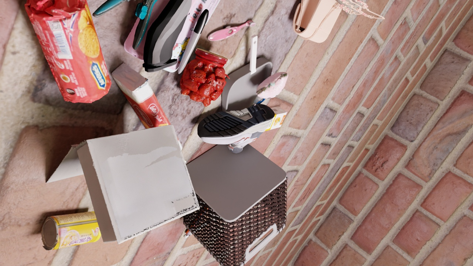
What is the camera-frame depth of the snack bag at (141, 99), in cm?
67.5
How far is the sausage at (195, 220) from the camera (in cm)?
114.8
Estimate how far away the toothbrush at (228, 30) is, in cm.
74.7
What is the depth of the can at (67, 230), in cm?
71.3
